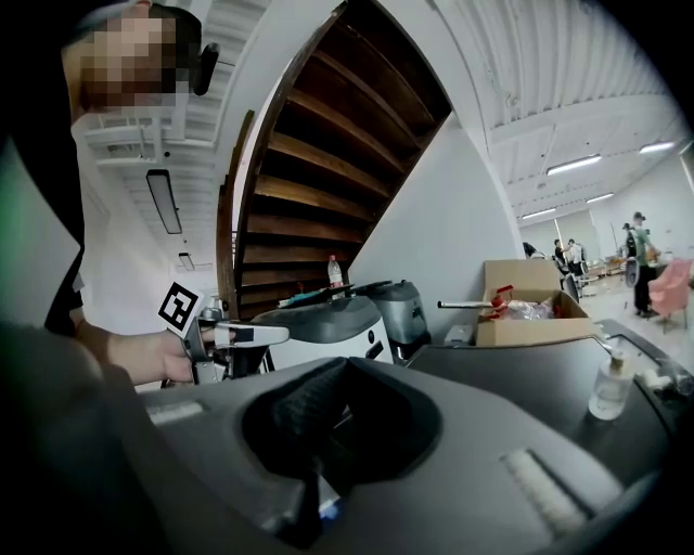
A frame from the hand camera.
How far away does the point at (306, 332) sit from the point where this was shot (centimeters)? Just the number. 49.1
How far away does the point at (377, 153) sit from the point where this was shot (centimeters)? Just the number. 111.8
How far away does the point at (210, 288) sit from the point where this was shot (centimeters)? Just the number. 382.0
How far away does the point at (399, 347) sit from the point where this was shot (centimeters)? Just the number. 103.0
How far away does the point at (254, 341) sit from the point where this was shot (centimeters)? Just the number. 20.3
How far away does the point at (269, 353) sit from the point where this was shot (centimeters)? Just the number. 54.5
